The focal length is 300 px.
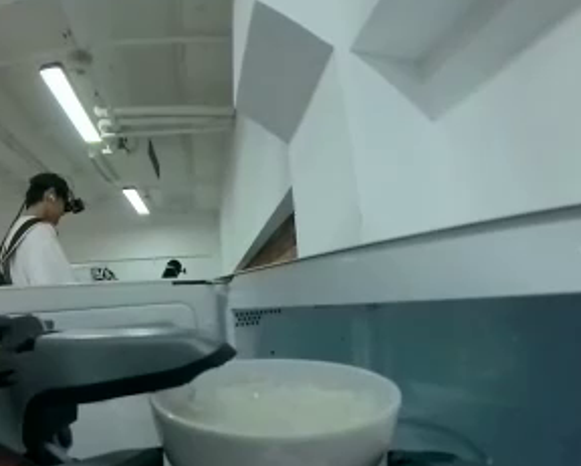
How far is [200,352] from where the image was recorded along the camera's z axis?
96mm

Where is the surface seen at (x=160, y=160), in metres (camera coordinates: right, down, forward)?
(-1.578, -0.941, 3.631)

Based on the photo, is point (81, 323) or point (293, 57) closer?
point (81, 323)

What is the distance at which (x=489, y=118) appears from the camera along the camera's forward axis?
0.46m

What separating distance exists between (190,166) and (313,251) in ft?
11.72

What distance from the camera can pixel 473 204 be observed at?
0.50 metres

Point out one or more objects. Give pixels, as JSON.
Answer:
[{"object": "bowl", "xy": [277, 432]}]

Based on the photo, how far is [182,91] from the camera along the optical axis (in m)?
2.88

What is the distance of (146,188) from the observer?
4.11 meters

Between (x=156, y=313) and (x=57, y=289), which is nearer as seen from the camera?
(x=57, y=289)

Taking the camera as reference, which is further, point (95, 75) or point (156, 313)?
point (95, 75)

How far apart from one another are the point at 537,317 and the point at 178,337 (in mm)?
370

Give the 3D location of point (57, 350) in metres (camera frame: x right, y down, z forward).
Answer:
(-0.083, 0.038, 0.085)

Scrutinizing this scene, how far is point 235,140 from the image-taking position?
2.85 m

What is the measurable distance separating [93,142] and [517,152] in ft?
11.13

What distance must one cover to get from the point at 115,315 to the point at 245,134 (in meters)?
2.16

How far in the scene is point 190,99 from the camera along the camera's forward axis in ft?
9.79

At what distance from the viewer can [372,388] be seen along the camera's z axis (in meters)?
0.11
